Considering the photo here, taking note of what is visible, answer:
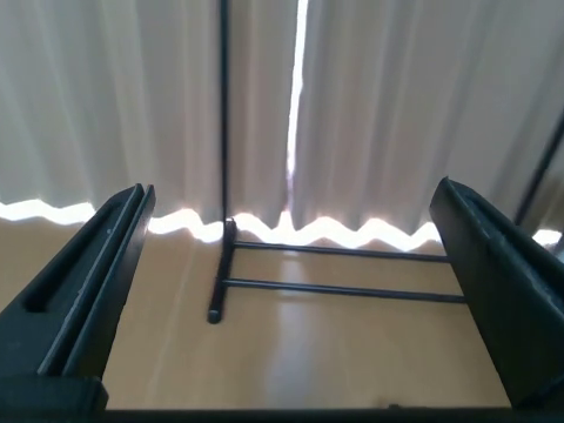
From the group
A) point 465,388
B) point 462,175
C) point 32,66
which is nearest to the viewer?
point 465,388

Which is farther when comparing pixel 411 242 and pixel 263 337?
pixel 411 242

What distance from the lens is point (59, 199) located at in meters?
1.222

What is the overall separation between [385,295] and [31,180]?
113.8 cm

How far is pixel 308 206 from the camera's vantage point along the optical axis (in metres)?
1.198

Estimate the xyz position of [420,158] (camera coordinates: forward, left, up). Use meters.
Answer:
(1.107, -0.385, 0.152)

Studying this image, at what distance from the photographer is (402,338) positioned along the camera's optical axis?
3.108 ft

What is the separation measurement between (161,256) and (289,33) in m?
0.701

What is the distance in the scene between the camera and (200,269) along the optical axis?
1088mm

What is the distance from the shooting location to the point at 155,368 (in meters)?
0.837

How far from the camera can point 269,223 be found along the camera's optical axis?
4.032 feet

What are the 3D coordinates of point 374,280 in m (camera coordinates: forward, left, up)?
(1.100, -0.256, -0.192)

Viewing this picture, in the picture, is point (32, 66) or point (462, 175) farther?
point (462, 175)

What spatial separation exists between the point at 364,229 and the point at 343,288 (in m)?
0.261

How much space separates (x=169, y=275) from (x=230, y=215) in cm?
28.4

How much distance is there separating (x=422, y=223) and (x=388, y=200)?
142mm

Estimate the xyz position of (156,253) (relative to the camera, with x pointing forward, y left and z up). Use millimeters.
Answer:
(1135, 377, -123)

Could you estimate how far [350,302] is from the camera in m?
1.029

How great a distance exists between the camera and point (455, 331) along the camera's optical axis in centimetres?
97.5

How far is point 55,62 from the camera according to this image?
97.2 cm

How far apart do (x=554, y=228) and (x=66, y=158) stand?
5.046 feet

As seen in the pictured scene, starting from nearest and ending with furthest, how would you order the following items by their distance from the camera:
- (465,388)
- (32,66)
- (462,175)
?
(465,388) < (32,66) < (462,175)
